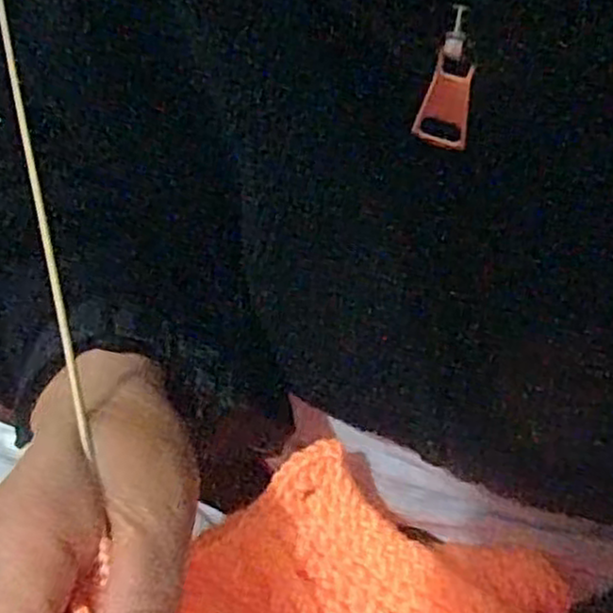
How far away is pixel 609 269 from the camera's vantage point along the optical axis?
321 millimetres

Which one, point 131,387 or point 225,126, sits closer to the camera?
point 131,387

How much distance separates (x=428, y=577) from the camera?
0.28 metres

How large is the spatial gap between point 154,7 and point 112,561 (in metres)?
0.22

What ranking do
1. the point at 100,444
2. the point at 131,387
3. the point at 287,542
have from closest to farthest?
the point at 100,444
the point at 131,387
the point at 287,542

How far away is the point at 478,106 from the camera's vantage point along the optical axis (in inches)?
13.18

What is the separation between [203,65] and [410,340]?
0.15 metres

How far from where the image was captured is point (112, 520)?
0.20 meters

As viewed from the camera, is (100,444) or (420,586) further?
(420,586)

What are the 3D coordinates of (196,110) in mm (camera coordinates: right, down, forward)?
(-48, -85, 316)

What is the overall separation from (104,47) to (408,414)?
19.8cm

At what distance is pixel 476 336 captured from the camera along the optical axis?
1.090ft

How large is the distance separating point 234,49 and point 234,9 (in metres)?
0.02

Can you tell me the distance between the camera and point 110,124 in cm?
29.3

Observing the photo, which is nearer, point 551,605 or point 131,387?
point 131,387

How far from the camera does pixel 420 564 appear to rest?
11.06 inches

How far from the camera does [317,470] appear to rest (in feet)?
0.93

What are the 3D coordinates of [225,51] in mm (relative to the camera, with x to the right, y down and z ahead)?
(-36, -112, 319)

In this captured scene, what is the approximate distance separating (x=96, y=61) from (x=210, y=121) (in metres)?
0.06

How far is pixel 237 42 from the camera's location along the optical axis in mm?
321

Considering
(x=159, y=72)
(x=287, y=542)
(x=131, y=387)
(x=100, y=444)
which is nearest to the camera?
(x=100, y=444)

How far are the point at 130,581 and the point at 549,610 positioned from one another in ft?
0.58

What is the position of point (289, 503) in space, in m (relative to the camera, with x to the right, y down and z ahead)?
(-0.007, 0.073, 0.279)
